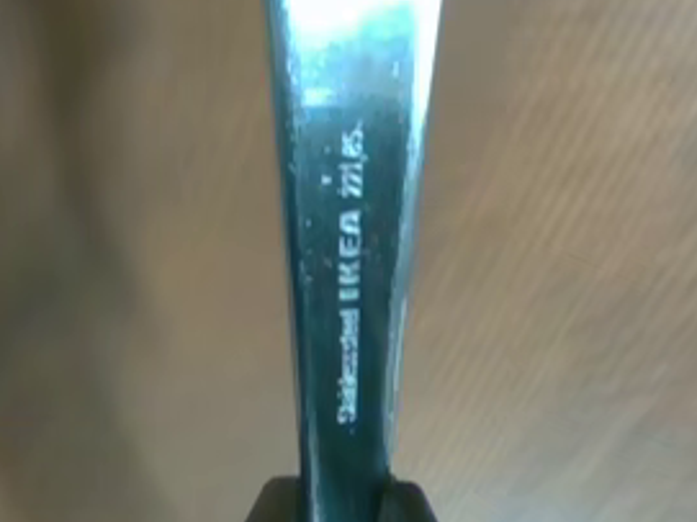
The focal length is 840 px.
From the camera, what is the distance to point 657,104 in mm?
135

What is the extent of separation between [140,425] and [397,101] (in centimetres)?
11.8

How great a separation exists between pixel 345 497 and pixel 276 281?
0.064 m

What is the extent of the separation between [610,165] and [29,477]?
0.139 metres

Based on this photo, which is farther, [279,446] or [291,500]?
[279,446]

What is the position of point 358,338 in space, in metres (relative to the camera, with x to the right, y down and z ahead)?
(0.001, 0.008, 0.090)

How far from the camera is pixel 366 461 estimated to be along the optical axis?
0.097m

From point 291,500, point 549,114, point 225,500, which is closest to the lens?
point 291,500

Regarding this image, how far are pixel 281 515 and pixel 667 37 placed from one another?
0.095m

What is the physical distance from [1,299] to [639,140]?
123 mm

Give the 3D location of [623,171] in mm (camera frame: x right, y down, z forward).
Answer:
(46, -15, 141)

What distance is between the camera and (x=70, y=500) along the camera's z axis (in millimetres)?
188

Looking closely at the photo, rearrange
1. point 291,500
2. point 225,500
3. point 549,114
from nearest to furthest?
point 291,500
point 549,114
point 225,500

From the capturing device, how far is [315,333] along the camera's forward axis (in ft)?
0.292

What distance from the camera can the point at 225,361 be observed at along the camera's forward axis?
16.6 cm

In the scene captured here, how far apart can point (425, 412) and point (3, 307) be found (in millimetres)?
86

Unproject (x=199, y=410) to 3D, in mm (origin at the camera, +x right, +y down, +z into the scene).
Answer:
(-31, 30, 173)

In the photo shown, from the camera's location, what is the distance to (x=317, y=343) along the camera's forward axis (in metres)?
0.090

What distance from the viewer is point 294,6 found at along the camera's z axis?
0.075m

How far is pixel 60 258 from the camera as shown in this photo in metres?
0.159

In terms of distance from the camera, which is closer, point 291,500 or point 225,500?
point 291,500

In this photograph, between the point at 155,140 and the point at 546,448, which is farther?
the point at 546,448

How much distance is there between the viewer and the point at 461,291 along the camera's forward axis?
15.4 cm
